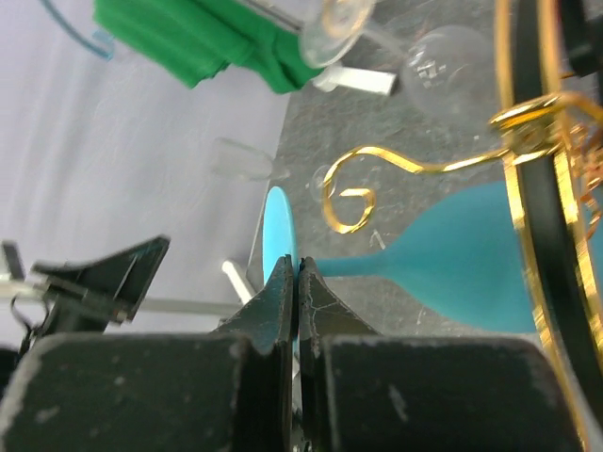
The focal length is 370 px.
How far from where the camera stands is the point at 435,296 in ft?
0.542

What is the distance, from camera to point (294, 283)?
0.376ft

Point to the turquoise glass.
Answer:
(471, 268)

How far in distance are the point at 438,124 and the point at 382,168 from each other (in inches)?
4.06

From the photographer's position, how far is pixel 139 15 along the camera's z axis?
0.495 m

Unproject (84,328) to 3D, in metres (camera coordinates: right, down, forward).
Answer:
(-0.216, 0.101, 0.363)

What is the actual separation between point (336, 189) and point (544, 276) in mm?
524

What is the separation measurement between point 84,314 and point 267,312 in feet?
1.118

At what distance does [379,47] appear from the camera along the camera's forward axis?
0.594 m

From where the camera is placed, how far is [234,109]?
0.827 meters

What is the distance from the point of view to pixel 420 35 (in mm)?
528

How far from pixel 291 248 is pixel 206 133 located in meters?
0.729

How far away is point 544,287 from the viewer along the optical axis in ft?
0.375

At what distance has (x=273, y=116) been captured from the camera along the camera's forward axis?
882mm

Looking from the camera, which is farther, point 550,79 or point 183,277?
point 183,277

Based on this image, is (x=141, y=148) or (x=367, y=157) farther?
(x=141, y=148)

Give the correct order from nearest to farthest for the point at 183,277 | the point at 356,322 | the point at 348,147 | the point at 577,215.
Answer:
the point at 356,322 < the point at 577,215 < the point at 348,147 < the point at 183,277

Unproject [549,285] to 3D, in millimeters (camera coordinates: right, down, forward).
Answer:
(77, 18, 113)
